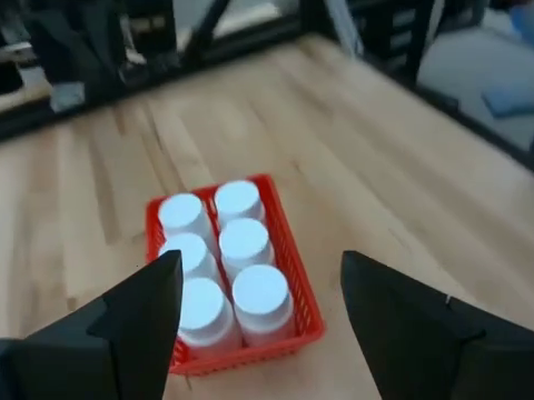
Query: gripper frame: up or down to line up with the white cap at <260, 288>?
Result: down
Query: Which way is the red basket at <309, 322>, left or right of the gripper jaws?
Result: right
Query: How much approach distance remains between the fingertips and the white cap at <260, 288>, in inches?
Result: 4.0 in
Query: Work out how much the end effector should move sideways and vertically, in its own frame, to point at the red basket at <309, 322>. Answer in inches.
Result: right 1.7 in / down 3.9 in
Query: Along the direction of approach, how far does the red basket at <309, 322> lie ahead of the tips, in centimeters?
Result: 10.0 cm
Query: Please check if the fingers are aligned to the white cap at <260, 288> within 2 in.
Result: nope
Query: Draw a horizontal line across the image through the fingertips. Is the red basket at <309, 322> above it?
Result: nope
